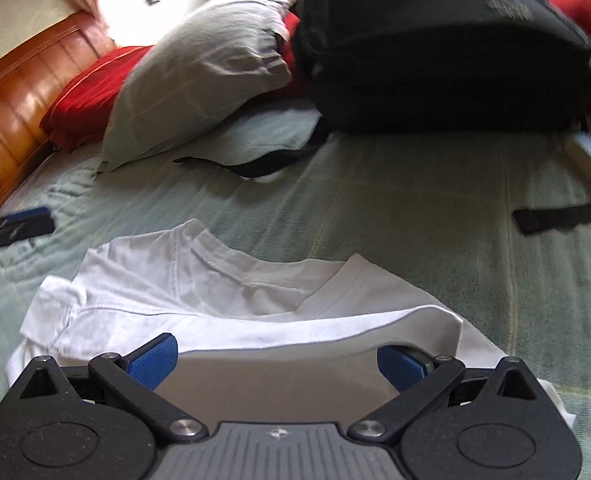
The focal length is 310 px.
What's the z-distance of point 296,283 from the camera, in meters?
0.218 m
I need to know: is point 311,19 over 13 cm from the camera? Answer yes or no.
yes
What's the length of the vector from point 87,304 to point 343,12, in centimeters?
37.8 cm
